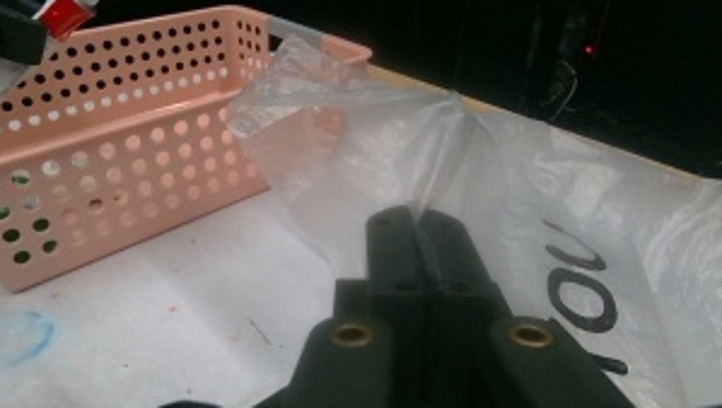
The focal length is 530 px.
the spot at pixel (580, 63) camera depth: 6.2 feet
estimated depth of the spot at pixel (684, 51): 5.2 feet
foreground pick, the spot at pixel (650, 121) vs the basket near (148, 153): The basket near (148, 153)
est. distance the tube near (63, 15) to the basket near (148, 153): 0.3 feet
straight-line distance the spot at pixel (650, 121) to the spot at pixel (580, 63): 1.1 feet
dist the spot at pixel (486, 353) to the spot at pixel (626, 92): 6.5 feet
